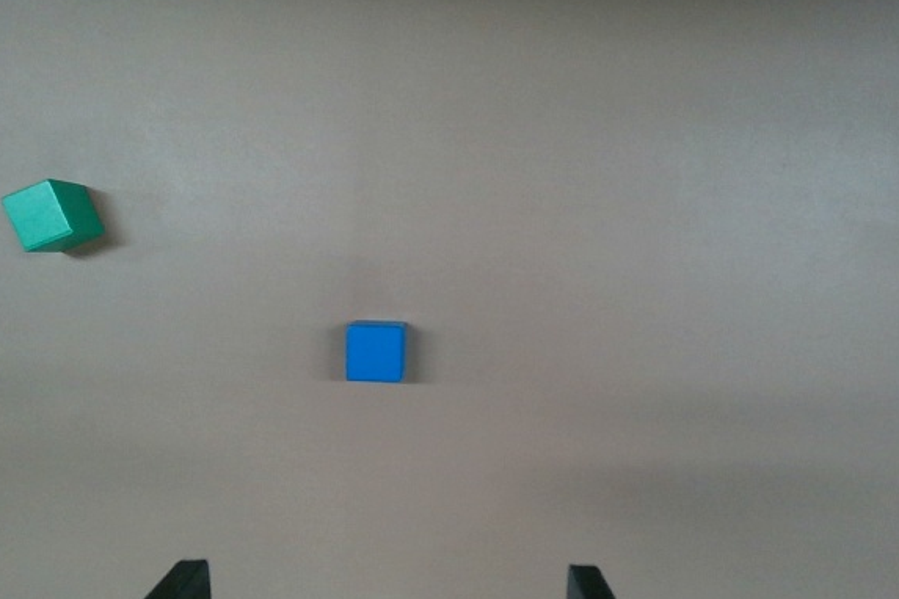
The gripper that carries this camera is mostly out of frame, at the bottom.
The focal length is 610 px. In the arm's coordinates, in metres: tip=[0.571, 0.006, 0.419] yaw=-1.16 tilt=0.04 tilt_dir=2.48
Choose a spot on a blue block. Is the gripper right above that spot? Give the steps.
Blue block: at (375, 352)
Spot straight below the gripper: (436, 361)
Error right in the picture ≈ -0.051 m
Error up in the picture ≈ 0.016 m
Picture right, in the arm's axes = (cos(yaw), sin(yaw)) = (cos(-1.16), sin(-1.16)) = (0.399, -0.917)
Picture up, in the arm's axes = (-sin(yaw), cos(yaw)) = (0.917, 0.399)
Move = error right × picture right + error up × picture up = -0.051 × (0.399, -0.917) + 0.016 × (0.917, 0.399) = (-0.006, 0.053) m
Target = tip + move = (0.571, 0.006) + (-0.006, 0.053) = (0.565, 0.059) m
Distance to move = √((-0.006)² + 0.053²) = 0.053 m
Lined up (within 0.02 m)? 0.053 ≥ 0.02, so no
